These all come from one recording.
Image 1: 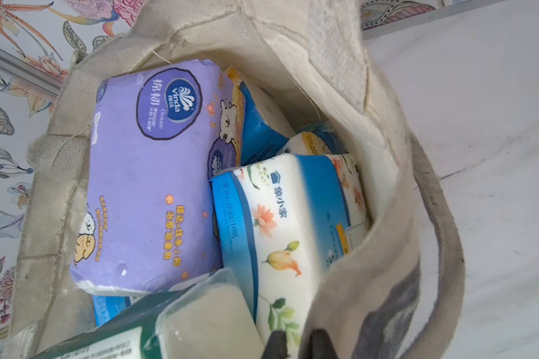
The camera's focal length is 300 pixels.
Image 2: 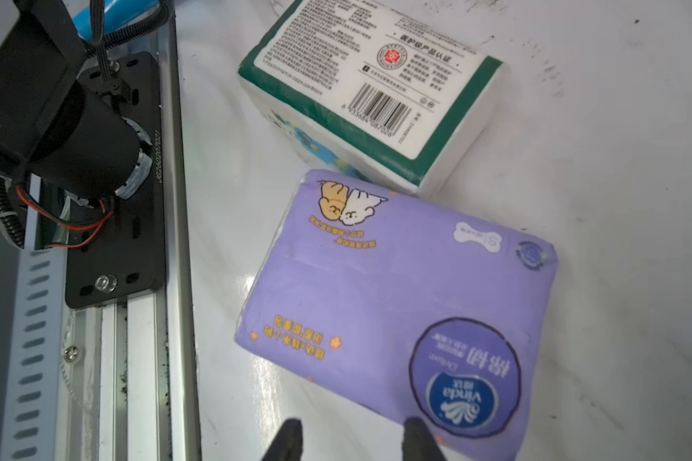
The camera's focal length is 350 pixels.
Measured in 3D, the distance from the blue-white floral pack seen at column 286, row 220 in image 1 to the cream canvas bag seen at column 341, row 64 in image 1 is 7.4 centimeters.
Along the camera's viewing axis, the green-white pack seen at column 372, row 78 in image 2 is 20.0 centimeters out.
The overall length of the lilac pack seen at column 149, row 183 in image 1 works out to 13.2 centimeters.
